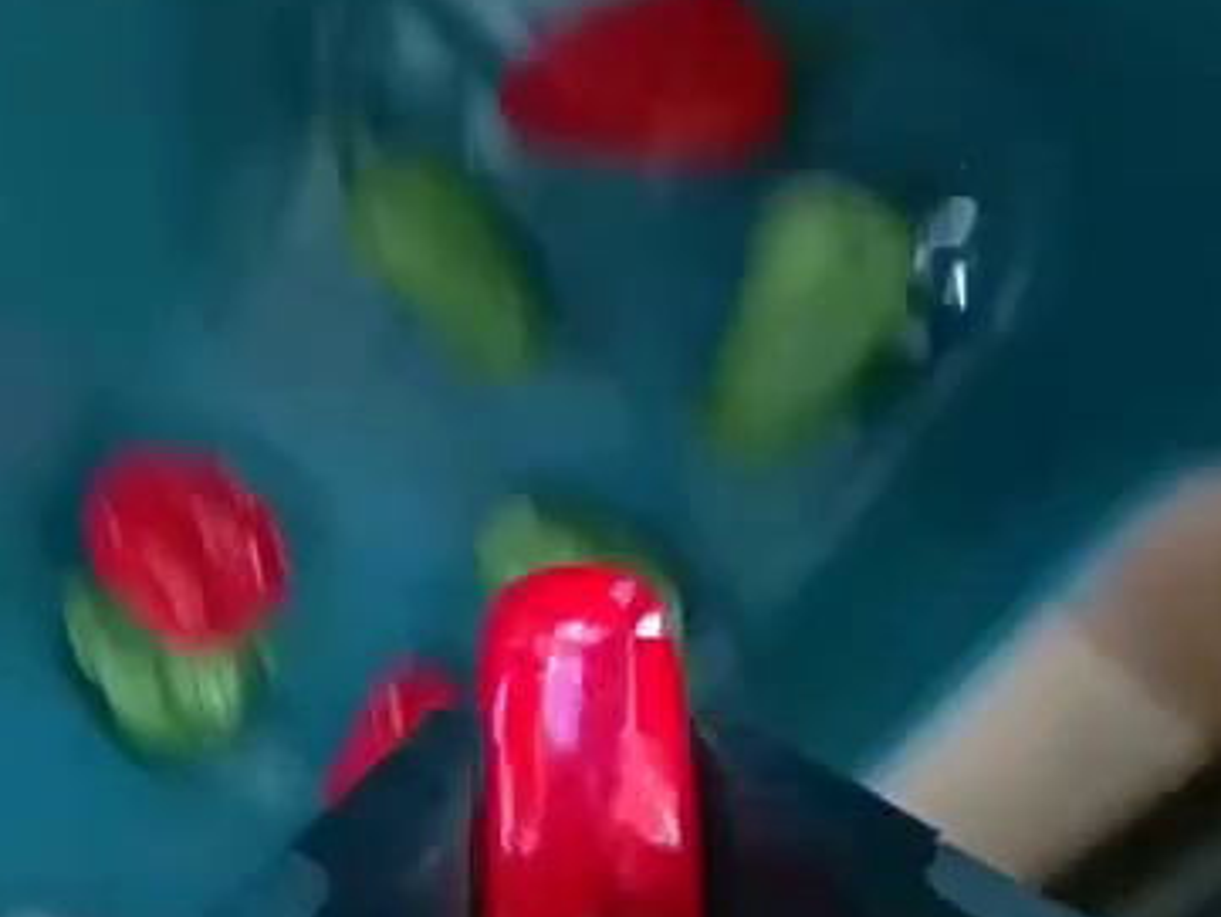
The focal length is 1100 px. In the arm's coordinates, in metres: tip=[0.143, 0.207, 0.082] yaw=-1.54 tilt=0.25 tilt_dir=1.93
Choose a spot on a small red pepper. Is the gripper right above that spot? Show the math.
Small red pepper: at (583, 766)
Going straight down, the gripper lands at: (600, 752)
Offset right in the picture ≈ 0.000 m
Offset up in the picture ≈ 0.009 m
Picture right, in the arm's axes = (cos(yaw), sin(yaw)) = (cos(-1.54), sin(-1.54)) = (0.031, -1.000)
Picture up, in the arm's axes = (-sin(yaw), cos(yaw)) = (1.000, 0.031)
Move = offset right × picture right + offset up × picture up = 0.000 × (0.031, -1.000) + 0.009 × (1.000, 0.031) = (0.009, 0.000) m
New position = tip + move = (0.143, 0.207) + (0.009, 0.000) = (0.152, 0.207) m
Distance to move = √(0.009² + 0.000²) = 0.009 m
Lined up (within 0.02 m)? 0.009 < 0.02, so yes
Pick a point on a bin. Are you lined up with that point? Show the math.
Bin: at (1, 356)
Going straight down, the gripper lands at: (600, 752)
Offset right in the picture ≈ -0.099 m
Offset up in the picture ≈ 0.021 m
Picture right, in the arm's axes = (cos(yaw), sin(yaw)) = (cos(-1.54), sin(-1.54)) = (0.031, -1.000)
Picture up, in the arm's axes = (-sin(yaw), cos(yaw)) = (1.000, 0.031)
Move = offset right × picture right + offset up × picture up = -0.099 × (0.031, -1.000) + 0.021 × (1.000, 0.031) = (0.018, 0.100) m
New position = tip + move = (0.143, 0.207) + (0.018, 0.100) = (0.161, 0.307) m
Distance to move = √(0.018² + 0.100²) = 0.102 m
Lined up (within 0.02 m)? 0.102 ≥ 0.02, so no
